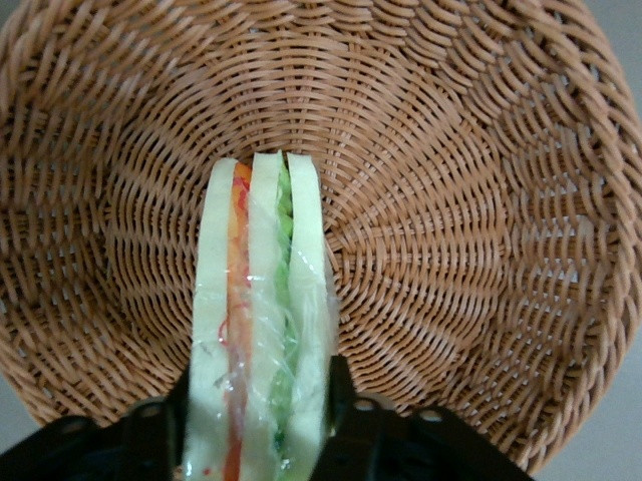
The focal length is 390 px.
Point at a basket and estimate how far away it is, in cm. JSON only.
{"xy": [451, 200], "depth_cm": 19.4}
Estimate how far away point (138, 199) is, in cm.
20.0
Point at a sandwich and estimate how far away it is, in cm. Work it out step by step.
Position in the image: (263, 332)
Endpoints: (192, 313), (335, 324)
Apparent size = sqrt((335 - 192)^2 + (324 - 313)^2) = 143 px
Actual size ≈ 5.2 cm
Depth = focal length * actual size / apparent size = 390 * 5.2 / 143 = 14.2 cm
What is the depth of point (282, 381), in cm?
13.1
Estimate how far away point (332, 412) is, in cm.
13.6
